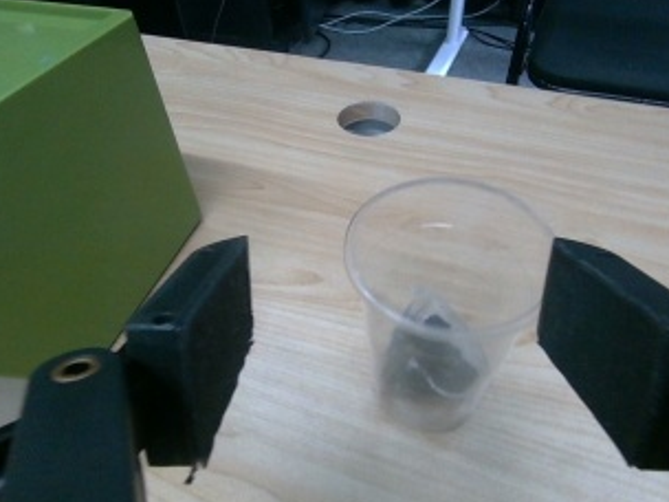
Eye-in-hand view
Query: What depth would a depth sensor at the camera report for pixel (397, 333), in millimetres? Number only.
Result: 150
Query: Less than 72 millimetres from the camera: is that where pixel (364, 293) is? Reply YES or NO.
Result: NO.
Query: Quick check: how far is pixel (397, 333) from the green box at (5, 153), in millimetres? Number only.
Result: 150
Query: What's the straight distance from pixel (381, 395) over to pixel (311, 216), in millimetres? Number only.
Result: 136
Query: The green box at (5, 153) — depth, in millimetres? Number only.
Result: 171
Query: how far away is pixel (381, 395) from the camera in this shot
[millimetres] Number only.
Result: 205
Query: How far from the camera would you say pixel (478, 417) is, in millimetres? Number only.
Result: 211
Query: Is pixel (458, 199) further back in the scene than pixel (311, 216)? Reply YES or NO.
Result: NO.
